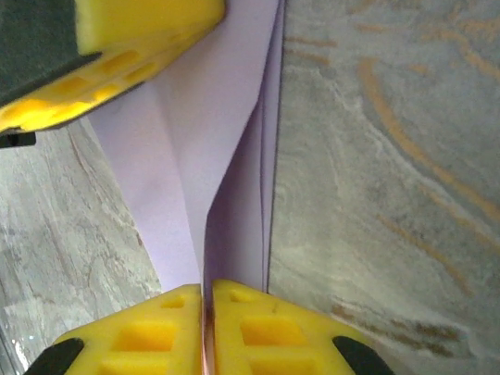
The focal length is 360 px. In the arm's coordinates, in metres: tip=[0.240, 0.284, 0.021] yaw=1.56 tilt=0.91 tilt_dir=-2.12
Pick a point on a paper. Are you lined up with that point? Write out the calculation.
Paper: pixel (169, 136)
Where the gripper would land if it went straight down: (228, 291)
Error right in the image: about -0.021 m
Error up in the image: about 0.044 m
Image right, in the arm's axes = (cos(yaw), sin(yaw)) = (cos(1.56), sin(1.56)) = (0.011, 1.000)
Image up, in the arm's axes = (-sin(yaw), cos(yaw)) = (-1.000, 0.011)
Move = error right * image right + error up * image up = -0.021 * (0.011, 1.000) + 0.044 * (-1.000, 0.011) = (-0.044, -0.021) m
Goal = tip + move = (0.240, 0.284) + (-0.044, -0.021) = (0.196, 0.263) m
Distance to move = sqrt((-0.044)^2 + (-0.021)^2) = 0.049 m
Lined up (within 0.02 m)? 0.049 >= 0.02, so no
